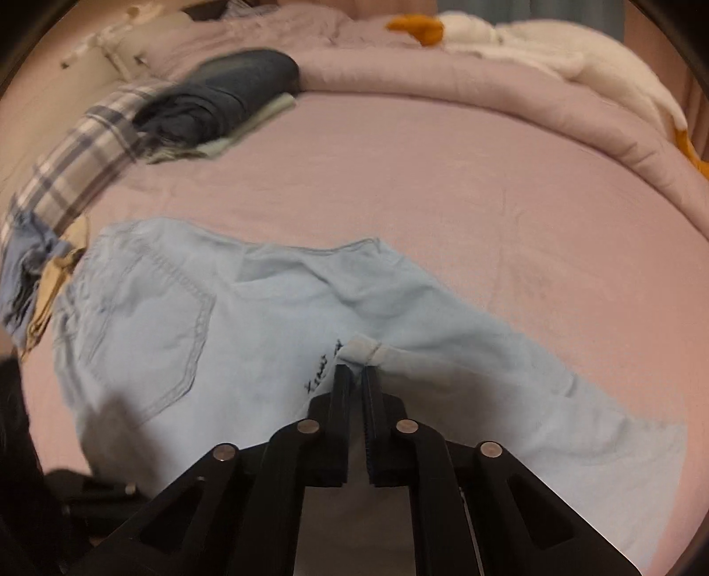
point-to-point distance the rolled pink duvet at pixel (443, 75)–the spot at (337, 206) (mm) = 287
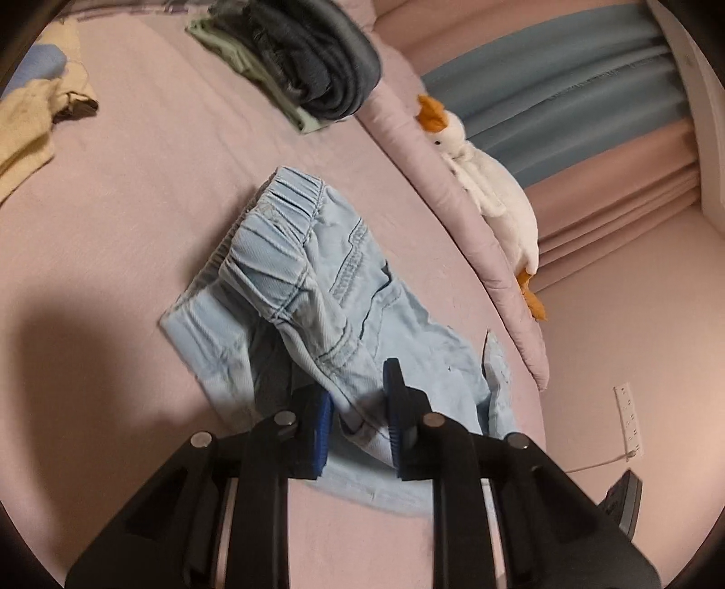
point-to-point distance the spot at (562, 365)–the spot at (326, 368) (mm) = 1617
